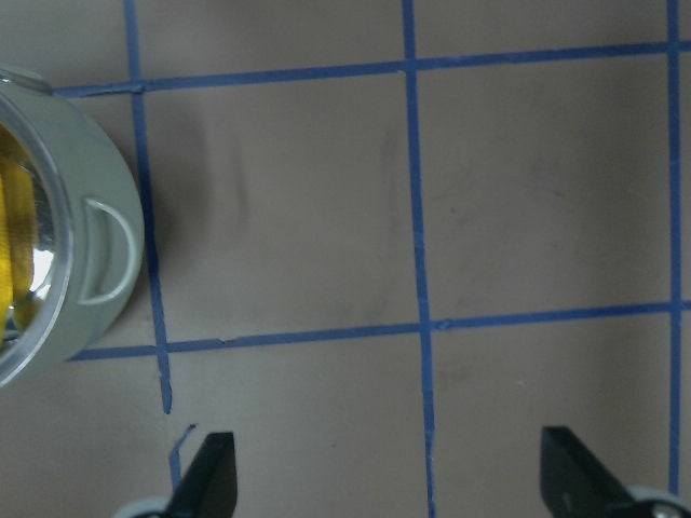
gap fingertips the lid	327 millimetres
